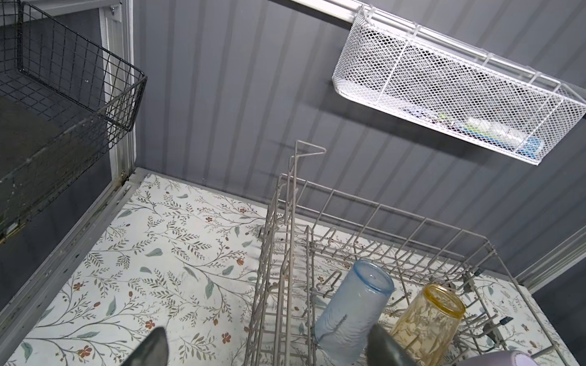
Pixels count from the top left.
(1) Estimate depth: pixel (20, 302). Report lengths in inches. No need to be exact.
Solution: It's roughly 16 in from the lens.
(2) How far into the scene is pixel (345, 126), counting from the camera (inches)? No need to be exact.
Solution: It's 25 in away.
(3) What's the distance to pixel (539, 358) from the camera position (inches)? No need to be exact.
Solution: The depth is 27 in.
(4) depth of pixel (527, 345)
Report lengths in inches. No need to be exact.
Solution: Roughly 27 in from the viewpoint.
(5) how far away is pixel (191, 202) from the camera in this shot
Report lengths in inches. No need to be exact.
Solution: It's about 26 in away.
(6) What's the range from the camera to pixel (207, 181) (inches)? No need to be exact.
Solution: Depth: 29 in.
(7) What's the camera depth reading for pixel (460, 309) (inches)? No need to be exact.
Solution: About 18 in.
